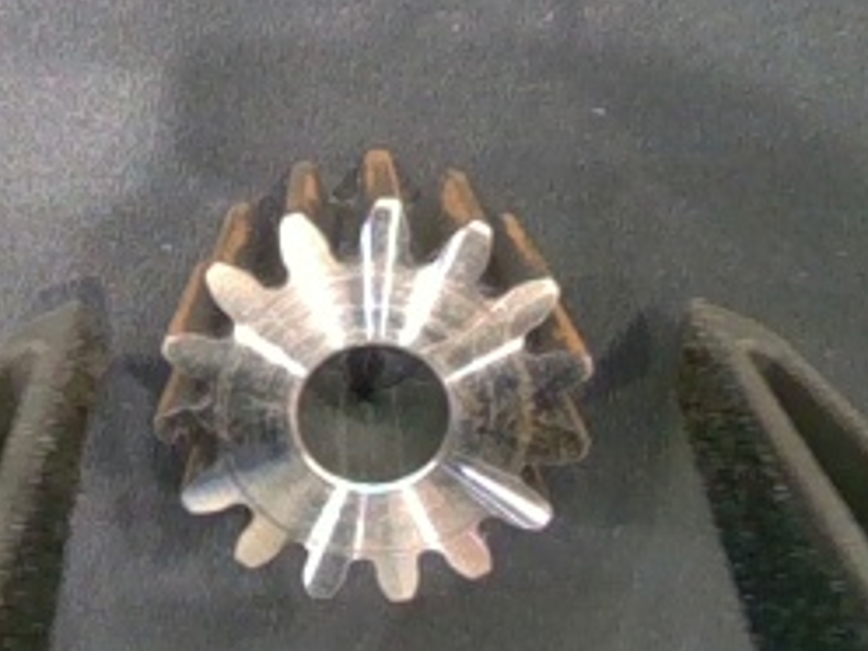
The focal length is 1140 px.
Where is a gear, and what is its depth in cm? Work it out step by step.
Pixel: (369, 400)
Edge pixels: (188, 296), (559, 461)
Size in the image = sqrt((559 - 188)^2 + (461 - 296)^2) = 406 px
Physical size: about 4.1 cm
Depth = focal length * physical size / size in the image = 1140 * 4.1 / 406 = 11.5 cm
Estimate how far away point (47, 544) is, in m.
0.10
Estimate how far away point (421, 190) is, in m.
0.13
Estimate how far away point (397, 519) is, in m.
0.11
